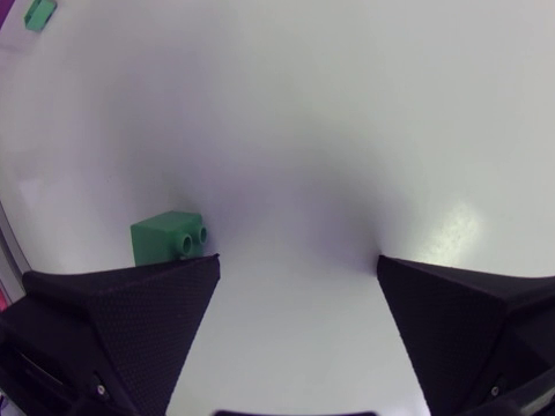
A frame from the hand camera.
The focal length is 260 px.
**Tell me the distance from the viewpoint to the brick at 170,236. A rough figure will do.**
The brick at 170,236 sits about 9 cm away.

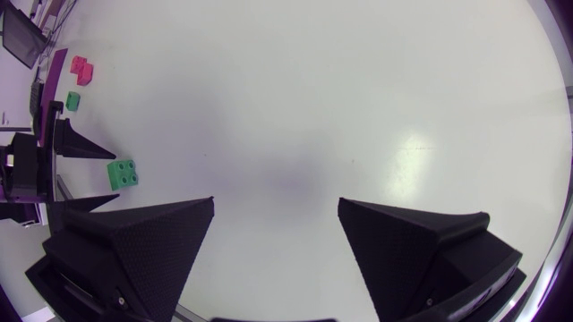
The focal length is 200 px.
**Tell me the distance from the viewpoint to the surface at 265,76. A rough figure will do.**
The surface at 265,76 sits about 17 cm away.

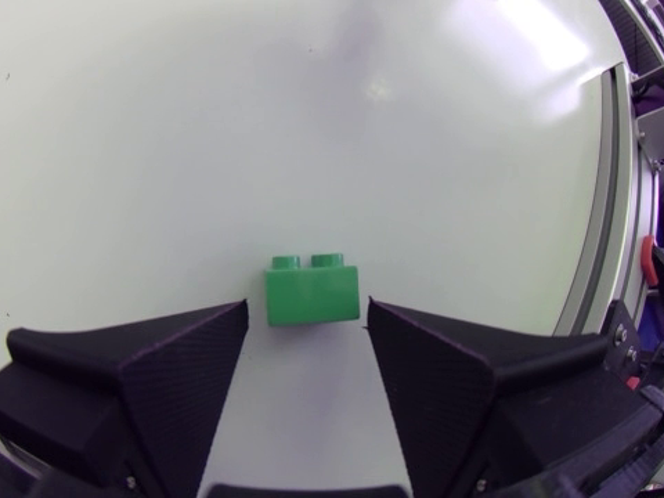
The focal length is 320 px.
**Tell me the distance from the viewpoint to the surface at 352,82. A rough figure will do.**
The surface at 352,82 sits about 14 cm away.

